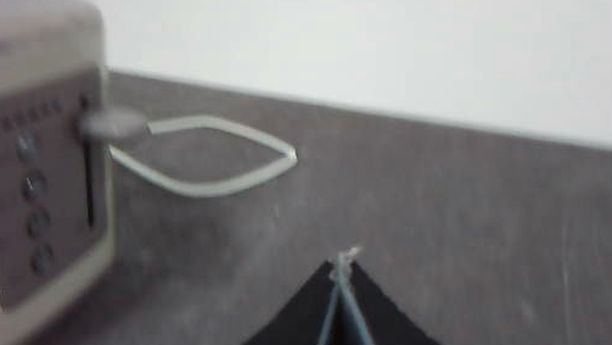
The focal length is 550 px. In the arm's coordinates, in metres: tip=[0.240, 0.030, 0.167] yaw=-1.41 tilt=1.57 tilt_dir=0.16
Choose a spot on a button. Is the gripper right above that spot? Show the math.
Button: pixel (35, 185)
Where the gripper would land: below the picture
Error right in the picture ~ -0.144 m
Error up in the picture ~ 0.139 m
Picture right, in the arm's axes = (cos(yaw), sin(yaw)) = (cos(-1.41), sin(-1.41)) = (0.160, -0.987)
Picture up, in the arm's axes = (-sin(yaw), cos(yaw)) = (0.987, 0.160)
Move = error right * picture right + error up * picture up = -0.144 * (0.160, -0.987) + 0.139 * (0.987, 0.160) = (0.114, 0.164) m
Goal = tip + move = (0.240, 0.030) + (0.114, 0.164) = (0.354, 0.194) m
Length of the move = sqrt(0.114**2 + 0.164**2) = 0.200 m
Lined up (within 0.02 m)? 0.200 >= 0.02, so no
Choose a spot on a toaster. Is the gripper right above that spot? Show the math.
Toaster: pixel (29, 217)
Where the gripper would land: below the picture
Error right in the picture ~ -0.145 m
Error up in the picture ~ 0.133 m
Picture right, in the arm's axes = (cos(yaw), sin(yaw)) = (cos(-1.41), sin(-1.41)) = (0.160, -0.987)
Picture up, in the arm's axes = (-sin(yaw), cos(yaw)) = (0.987, 0.160)
Move = error right * picture right + error up * picture up = -0.145 * (0.160, -0.987) + 0.133 * (0.987, 0.160) = (0.108, 0.164) m
Goal = tip + move = (0.240, 0.030) + (0.108, 0.164) = (0.348, 0.194) m
Length of the move = sqrt(0.108**2 + 0.164**2) = 0.196 m
Lined up (within 0.02 m)? 0.196 >= 0.02, so no
